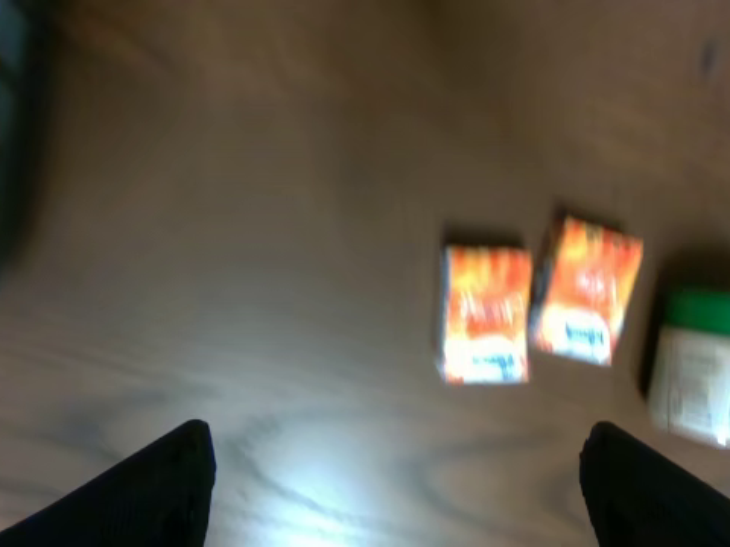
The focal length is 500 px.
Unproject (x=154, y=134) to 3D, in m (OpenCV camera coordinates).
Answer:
(-0.122, -0.081, 0.295)

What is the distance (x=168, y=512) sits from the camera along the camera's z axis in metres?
0.082

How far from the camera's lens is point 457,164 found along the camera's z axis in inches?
12.11

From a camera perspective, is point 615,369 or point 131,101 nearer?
point 131,101

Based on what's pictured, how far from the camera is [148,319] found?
0.299 m

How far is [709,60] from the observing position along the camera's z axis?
0.316 m

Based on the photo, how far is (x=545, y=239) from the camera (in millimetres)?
314

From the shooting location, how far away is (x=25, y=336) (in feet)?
0.964

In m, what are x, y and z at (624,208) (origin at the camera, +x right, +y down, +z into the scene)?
(0.172, -0.043, 0.317)

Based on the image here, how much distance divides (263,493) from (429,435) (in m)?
0.109

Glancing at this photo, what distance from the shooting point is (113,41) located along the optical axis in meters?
0.290

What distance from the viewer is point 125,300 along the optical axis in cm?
29.7

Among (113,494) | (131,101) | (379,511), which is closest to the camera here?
(113,494)

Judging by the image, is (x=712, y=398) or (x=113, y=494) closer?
(x=113, y=494)

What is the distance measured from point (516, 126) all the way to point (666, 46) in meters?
0.119

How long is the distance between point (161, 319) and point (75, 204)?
3.24 inches

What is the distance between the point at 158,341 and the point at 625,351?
298mm

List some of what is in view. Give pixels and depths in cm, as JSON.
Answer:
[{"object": "jar", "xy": [717, 373], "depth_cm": 26.4}]
